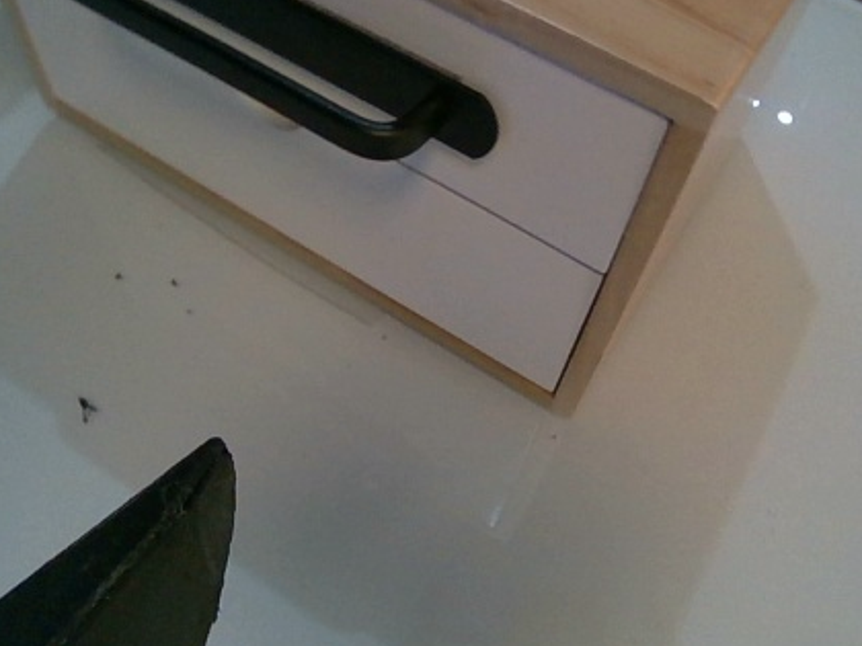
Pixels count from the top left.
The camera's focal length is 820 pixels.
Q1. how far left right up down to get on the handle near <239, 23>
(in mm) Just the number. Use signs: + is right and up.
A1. (-107, 4)

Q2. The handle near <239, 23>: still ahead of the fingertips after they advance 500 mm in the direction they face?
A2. No.

